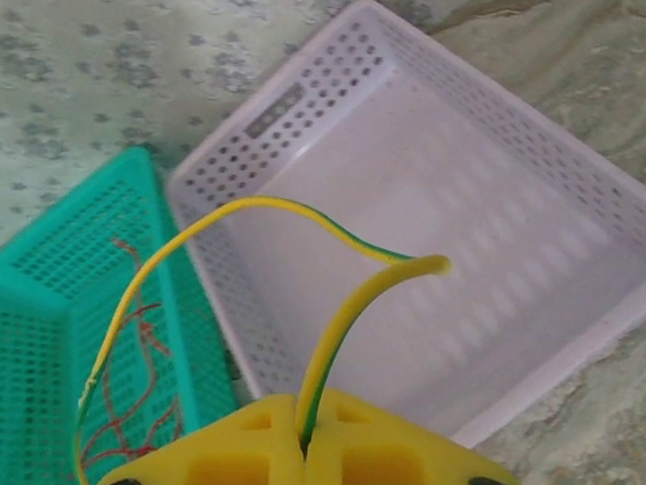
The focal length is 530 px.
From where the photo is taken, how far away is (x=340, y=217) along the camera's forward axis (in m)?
0.472

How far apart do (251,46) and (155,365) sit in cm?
31.5

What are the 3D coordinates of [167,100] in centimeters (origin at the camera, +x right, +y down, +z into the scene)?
(-14.6, -13.3, 48.4)

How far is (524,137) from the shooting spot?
365mm

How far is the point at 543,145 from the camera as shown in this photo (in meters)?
0.344

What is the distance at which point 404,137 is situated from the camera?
473 mm

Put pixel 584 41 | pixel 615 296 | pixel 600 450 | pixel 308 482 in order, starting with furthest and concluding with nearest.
pixel 584 41 → pixel 615 296 → pixel 600 450 → pixel 308 482

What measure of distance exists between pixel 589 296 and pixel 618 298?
0.053ft

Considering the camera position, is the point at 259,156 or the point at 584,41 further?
the point at 259,156

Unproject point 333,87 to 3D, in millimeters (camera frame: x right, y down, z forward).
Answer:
(10, -147, 498)

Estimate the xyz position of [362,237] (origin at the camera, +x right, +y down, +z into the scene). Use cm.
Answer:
(3.3, -0.4, 45.3)

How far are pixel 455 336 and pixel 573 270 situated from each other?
90 millimetres

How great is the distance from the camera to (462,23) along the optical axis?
0.497m

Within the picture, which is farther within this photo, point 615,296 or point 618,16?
point 618,16

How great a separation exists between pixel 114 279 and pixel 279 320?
0.237m

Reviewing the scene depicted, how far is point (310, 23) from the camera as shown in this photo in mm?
470

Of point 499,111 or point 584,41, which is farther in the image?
point 584,41

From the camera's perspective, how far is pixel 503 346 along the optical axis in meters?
0.364

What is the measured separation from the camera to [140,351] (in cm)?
52.9

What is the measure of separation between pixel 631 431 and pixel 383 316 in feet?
0.566

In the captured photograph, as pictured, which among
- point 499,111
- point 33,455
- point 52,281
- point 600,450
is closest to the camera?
point 600,450

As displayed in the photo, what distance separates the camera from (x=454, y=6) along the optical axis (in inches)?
19.85

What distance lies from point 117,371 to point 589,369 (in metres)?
0.426
